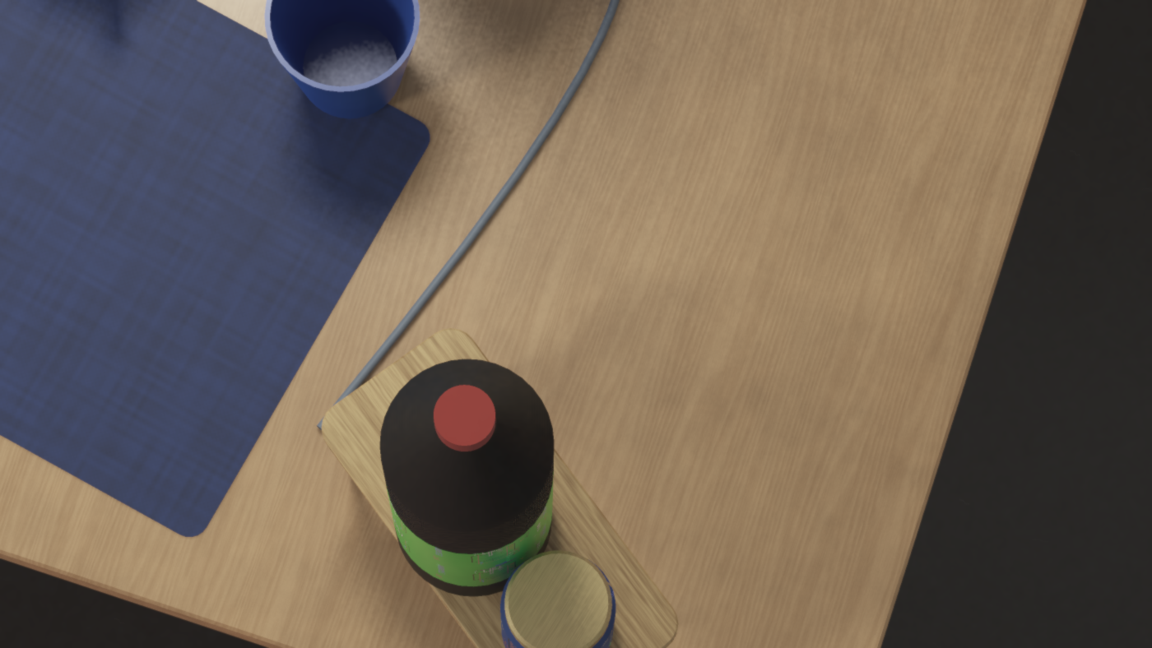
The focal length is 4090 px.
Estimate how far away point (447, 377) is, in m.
2.039
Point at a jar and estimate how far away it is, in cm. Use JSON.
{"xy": [558, 604], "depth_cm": 217.5}
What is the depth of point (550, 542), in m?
2.283
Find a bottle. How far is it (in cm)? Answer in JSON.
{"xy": [468, 474], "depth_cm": 201.4}
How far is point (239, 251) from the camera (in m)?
2.406
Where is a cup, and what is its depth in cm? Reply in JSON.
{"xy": [344, 49], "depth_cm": 242.8}
